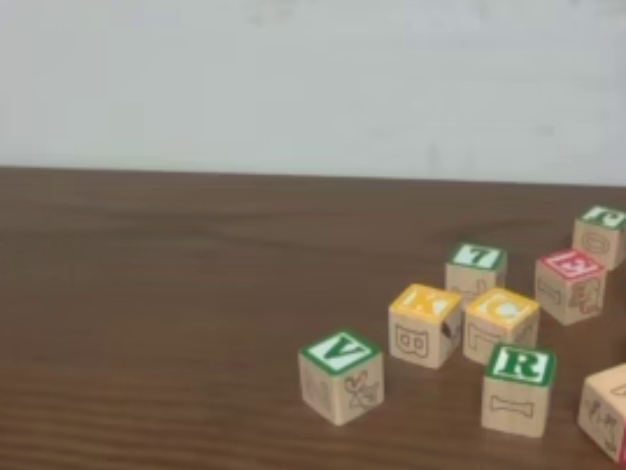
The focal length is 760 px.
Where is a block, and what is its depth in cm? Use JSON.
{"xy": [340, 359], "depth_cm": 36.0}
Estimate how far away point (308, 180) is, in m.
0.628
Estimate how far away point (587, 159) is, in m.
0.606
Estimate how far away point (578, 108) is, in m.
0.586
